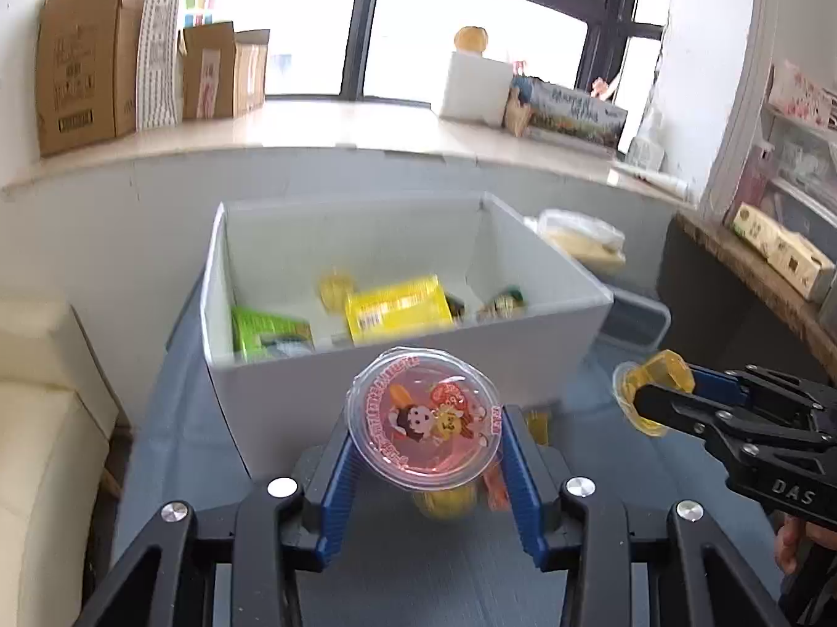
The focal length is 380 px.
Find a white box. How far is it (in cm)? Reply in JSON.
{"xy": [270, 253], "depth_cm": 34.3}
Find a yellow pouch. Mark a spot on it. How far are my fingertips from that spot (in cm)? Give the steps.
Where the fingertips would meet: at (431, 416), depth ≈ 13.1 cm
Yellow pouch: at (413, 306), depth ≈ 33.4 cm
Forward = object depth - fingertip depth = 33.4 - 13.1 = 20.3 cm
Right of the fingertips ≈ -1.6 cm
Down from the fingertips ≈ -4.5 cm
Total distance = √(forward² + right² + down²) = √(20.3² + (-1.6)² + (-4.5)²) = 20.9 cm
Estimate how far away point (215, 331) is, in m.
0.21
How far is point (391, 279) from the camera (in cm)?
42.4
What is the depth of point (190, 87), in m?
0.55
